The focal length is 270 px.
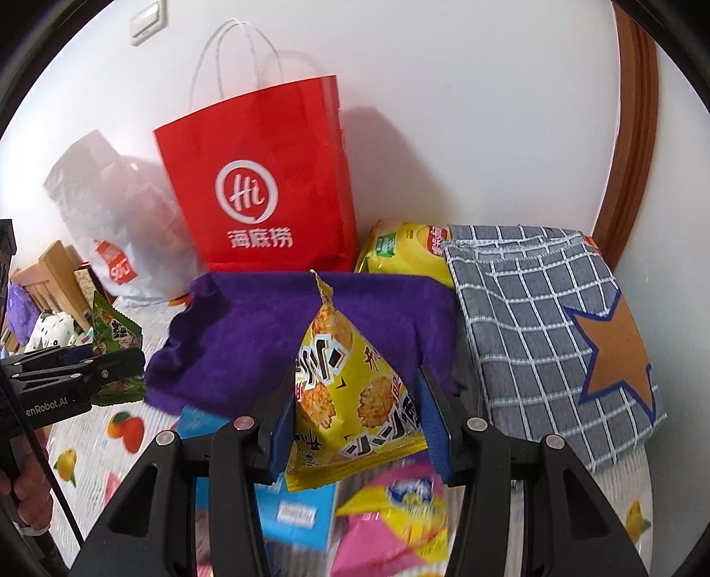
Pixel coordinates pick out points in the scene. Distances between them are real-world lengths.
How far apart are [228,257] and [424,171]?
0.311m

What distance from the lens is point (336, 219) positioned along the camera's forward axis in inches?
11.65

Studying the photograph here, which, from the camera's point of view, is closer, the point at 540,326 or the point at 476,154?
the point at 540,326

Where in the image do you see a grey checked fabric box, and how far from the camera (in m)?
[554, 328], 0.265 m

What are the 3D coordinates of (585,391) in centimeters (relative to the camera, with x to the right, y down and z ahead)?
(24.4, 9.7, 20.9)

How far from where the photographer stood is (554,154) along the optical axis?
0.302 metres

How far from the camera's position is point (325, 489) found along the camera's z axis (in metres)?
0.153

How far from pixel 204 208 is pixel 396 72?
31.0cm

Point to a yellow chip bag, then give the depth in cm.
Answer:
(408, 253), 35.4 cm

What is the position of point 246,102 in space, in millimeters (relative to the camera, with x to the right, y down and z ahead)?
(-113, -198, 200)

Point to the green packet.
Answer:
[116,337]

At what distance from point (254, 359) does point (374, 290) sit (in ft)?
0.553

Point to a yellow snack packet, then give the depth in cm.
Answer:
(350, 399), 9.0 cm

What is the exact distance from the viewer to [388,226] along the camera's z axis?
389 mm

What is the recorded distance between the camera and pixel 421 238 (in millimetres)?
368

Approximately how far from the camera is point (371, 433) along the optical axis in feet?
0.301

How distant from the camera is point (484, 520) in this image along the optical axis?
0.040 metres

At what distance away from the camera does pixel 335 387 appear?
0.091 m

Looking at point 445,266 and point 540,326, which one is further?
point 445,266

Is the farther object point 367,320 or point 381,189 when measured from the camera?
point 381,189

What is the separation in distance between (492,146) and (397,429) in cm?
39.7
